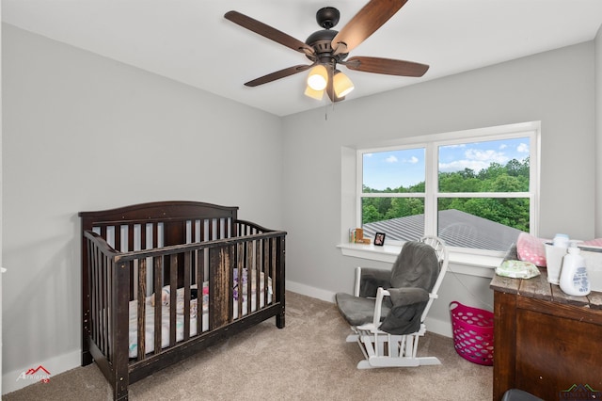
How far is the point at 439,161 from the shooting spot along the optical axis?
3043mm

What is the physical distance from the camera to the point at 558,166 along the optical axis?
2207mm

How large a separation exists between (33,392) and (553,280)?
3.04m

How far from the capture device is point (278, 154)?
3.87 meters

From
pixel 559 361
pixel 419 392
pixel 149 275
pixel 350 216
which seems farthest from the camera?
pixel 350 216

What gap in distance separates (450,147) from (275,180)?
1.99 meters

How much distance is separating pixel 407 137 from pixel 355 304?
1.63m

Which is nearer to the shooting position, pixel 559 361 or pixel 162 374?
pixel 559 361

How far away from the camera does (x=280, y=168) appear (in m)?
3.90

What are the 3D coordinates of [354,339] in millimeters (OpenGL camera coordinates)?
(436, -1139, -2514)

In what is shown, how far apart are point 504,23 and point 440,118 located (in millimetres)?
903

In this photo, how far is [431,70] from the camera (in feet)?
8.32

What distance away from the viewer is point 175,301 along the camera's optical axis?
2014 mm

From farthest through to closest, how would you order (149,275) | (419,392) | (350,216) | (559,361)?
(350,216) > (149,275) > (419,392) > (559,361)

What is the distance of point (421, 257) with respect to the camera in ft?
7.67

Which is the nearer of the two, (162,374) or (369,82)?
(162,374)

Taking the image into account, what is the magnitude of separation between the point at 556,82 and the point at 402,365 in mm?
2305

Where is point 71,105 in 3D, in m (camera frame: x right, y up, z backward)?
(-1.64, 0.68, -2.19)

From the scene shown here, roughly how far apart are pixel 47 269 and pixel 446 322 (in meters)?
3.12

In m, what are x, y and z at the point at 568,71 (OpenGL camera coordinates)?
(1.89, 0.92, -2.17)

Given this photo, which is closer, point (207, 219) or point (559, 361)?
point (559, 361)

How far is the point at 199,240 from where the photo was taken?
292cm

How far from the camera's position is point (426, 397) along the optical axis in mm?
1877
